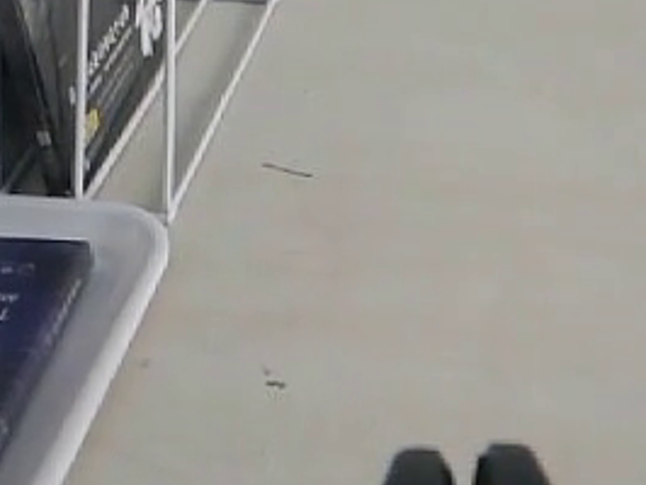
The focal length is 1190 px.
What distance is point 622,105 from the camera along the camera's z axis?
1.689 feet

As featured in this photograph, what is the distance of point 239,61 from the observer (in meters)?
0.563

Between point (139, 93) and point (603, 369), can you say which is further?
point (139, 93)

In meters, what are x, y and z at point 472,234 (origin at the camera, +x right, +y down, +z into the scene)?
(0.056, -0.003, 0.447)

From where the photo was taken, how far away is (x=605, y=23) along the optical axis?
578mm

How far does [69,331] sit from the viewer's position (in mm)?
412

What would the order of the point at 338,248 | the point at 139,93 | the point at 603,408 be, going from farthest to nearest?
the point at 139,93 → the point at 338,248 → the point at 603,408

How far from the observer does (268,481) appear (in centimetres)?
35.9

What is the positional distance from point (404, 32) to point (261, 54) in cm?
7.0

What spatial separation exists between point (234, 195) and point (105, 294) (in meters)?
0.075

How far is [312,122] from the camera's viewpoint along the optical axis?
1.698 feet

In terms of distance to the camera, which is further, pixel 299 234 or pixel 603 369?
pixel 299 234

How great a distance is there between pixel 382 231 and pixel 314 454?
0.113 metres

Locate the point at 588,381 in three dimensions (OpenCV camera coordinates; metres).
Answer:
(0.086, 0.045, 0.381)

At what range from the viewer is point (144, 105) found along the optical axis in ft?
1.745

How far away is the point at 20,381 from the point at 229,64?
0.225m

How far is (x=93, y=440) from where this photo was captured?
14.83 inches

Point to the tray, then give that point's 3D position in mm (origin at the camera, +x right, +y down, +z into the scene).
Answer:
(66,411), at (-77, 51, 382)
